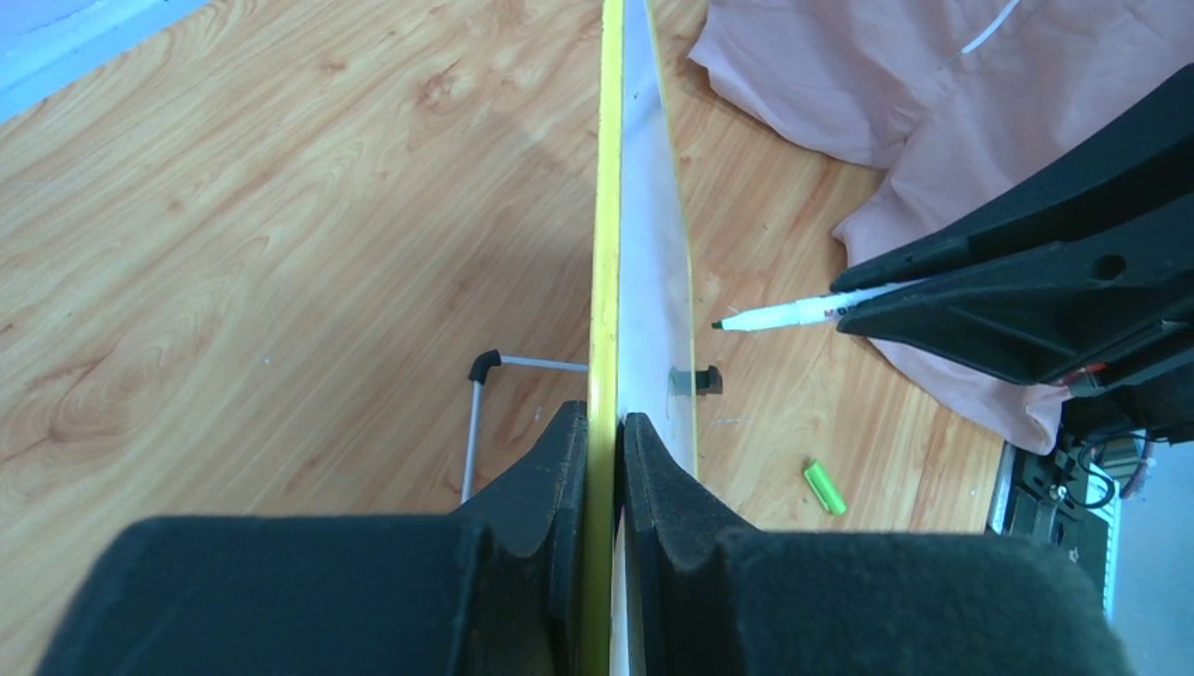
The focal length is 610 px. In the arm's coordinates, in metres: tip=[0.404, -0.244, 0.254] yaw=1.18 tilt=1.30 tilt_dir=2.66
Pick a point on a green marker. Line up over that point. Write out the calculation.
Green marker: at (827, 493)
Where the gripper would land: (604, 419)
Error right in the picture ~ 0.239 m
Error up in the picture ~ 0.038 m (as if seen from straight overhead; perspective puts the point's pixel below the landing spot)
Picture right, in the arm's axes = (cos(yaw), sin(yaw)) = (cos(1.18), sin(1.18)) = (0.381, 0.925)
Picture up, in the arm's axes = (-sin(yaw), cos(yaw)) = (-0.925, 0.381)
Move = error right * picture right + error up * picture up = 0.239 * (0.381, 0.925) + 0.038 * (-0.925, 0.381) = (0.056, 0.236) m
New position = tip + move = (0.404, -0.244) + (0.056, 0.236) = (0.460, -0.008) m
Length of the move = sqrt(0.056**2 + 0.236**2) = 0.243 m
Already lined up (within 0.02 m)? 0.243 >= 0.02, so no
